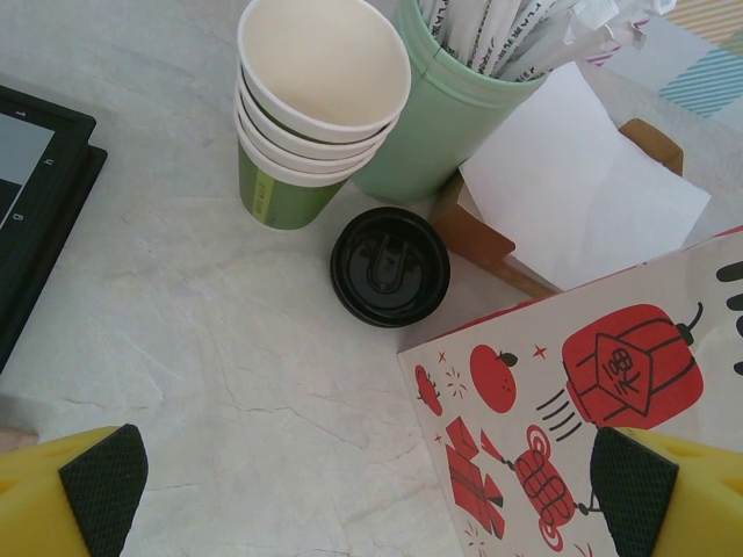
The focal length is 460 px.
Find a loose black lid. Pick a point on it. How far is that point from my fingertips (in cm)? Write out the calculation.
Where the fingertips would meet: pixel (368, 452), depth ≈ 9.3 cm
Loose black lid: pixel (389, 265), depth ≈ 35.5 cm
Forward = object depth - fingertip depth = 35.5 - 9.3 = 26.2 cm
Right of the fingertips ≈ 1.8 cm
Down from the fingertips ≈ -4.7 cm
Straight-line distance = √(forward² + right² + down²) = √(26.2² + 1.8² + (-4.7)²) = 26.7 cm
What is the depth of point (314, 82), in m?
0.283
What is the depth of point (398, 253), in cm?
35.8
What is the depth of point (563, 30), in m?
0.218
